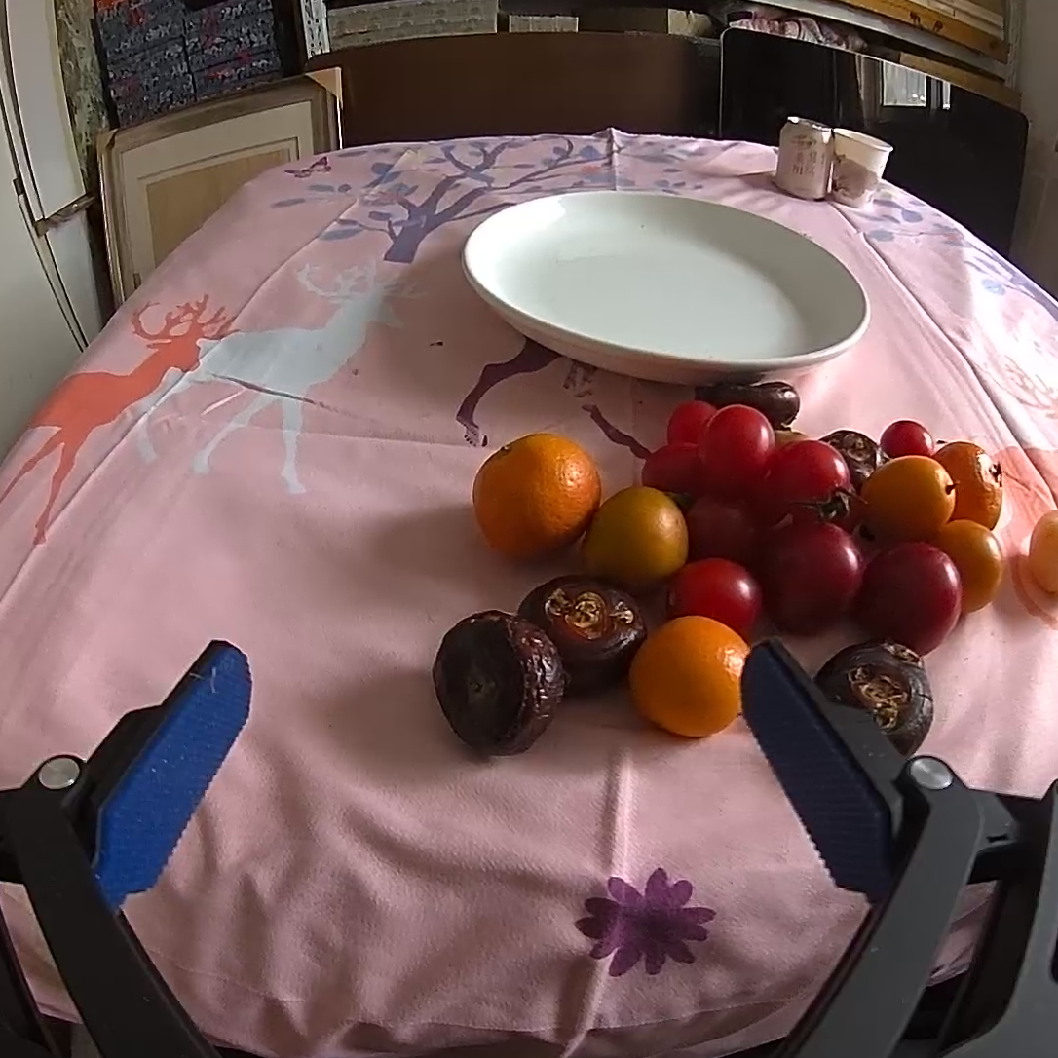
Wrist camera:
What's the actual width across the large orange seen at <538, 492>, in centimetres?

5 cm

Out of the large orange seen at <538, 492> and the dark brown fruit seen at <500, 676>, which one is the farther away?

The large orange

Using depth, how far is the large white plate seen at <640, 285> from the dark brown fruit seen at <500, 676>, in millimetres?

302 mm

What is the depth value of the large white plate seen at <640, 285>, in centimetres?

38 cm

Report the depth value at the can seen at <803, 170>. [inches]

22 in

